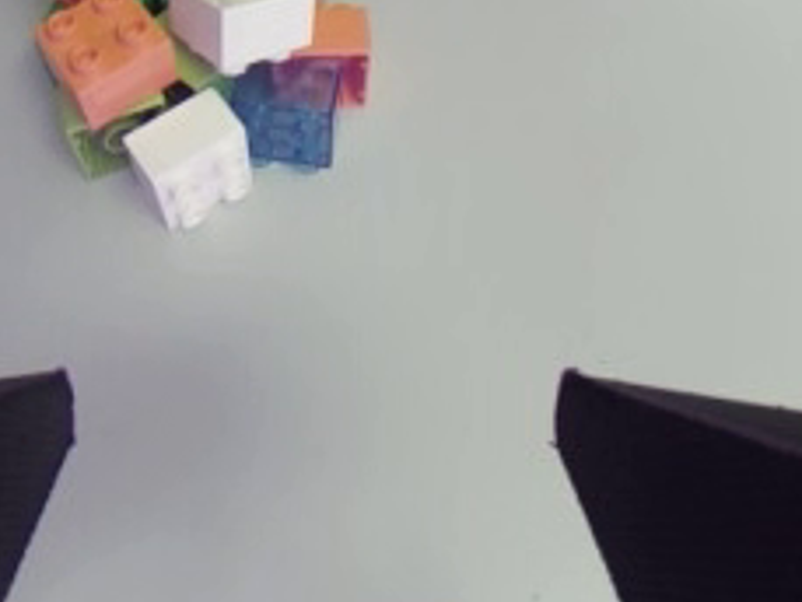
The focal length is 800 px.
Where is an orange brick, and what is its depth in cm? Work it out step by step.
Position in the image: (103, 40)
Endpoints: (61, 80), (157, 22)
Size in the image = √((157 − 61)² + (80 − 22)²) = 112 px
True size ≈ 3.2 cm
Depth = focal length × true size ÷ size in the image = 800 × 3.2 ÷ 112 = 22.9 cm
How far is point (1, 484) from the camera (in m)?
0.08
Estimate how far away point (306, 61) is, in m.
0.25
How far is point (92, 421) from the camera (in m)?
0.22
